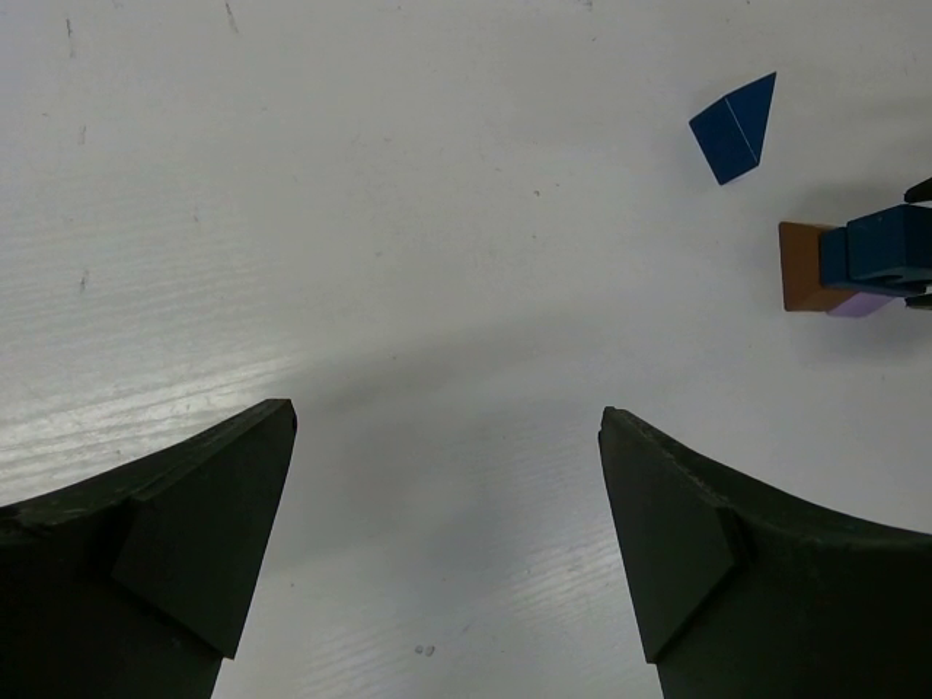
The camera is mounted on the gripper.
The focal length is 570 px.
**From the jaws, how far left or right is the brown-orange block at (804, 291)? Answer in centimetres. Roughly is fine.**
right 19 cm

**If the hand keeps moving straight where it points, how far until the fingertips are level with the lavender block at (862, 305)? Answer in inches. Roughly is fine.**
6 in

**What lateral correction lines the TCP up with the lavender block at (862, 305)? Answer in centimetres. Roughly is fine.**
right 23 cm

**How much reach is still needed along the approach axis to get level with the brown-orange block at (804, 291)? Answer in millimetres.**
147 mm

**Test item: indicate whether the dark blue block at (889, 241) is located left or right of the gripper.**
right

